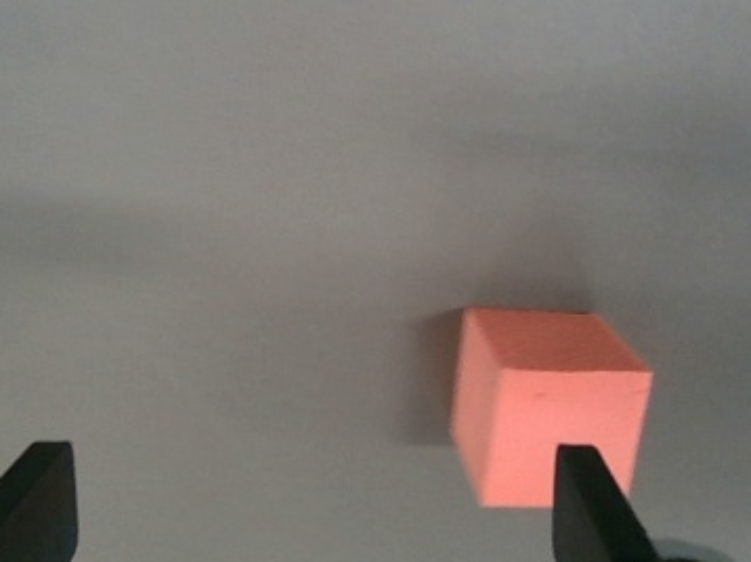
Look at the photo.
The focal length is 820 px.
Q: Is the pinkish-red block @ 548,378 on the left or right of the gripper as seen in the photo?
A) left B) right
A: B)
Q: What forward distance along the gripper's axis separates the fingertips from the pinkish-red block @ 548,378?
A) 35.8 cm B) 13.8 cm C) 57.5 cm D) 22.2 cm
A: B)
